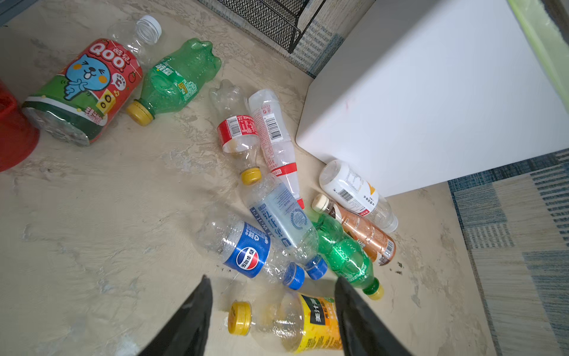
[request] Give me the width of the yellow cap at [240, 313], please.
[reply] 2.7 cm
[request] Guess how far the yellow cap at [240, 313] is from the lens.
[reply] 22.1 cm
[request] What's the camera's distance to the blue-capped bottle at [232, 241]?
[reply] 23.5 cm
